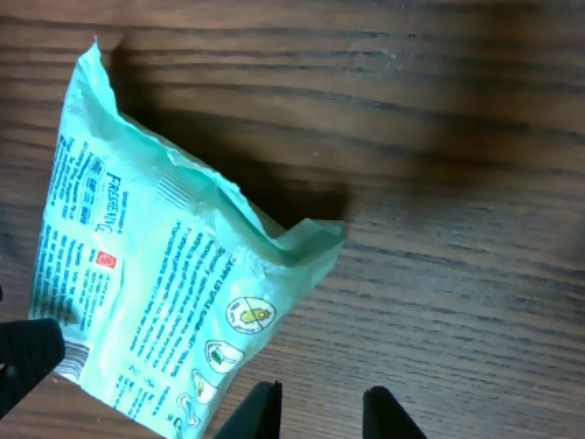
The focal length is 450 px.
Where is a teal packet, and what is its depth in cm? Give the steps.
Position in the image: (175, 275)
Edges: (49, 188), (264, 345)
Apparent size = √((264 - 49)² + (345 - 188)²) = 266 px
Real size ≈ 7.0 cm
Depth = focal length × real size / apparent size = 450 × 7.0 / 266 = 11.8 cm
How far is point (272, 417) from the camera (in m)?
0.09
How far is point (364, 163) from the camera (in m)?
0.11
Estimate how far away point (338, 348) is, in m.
0.14
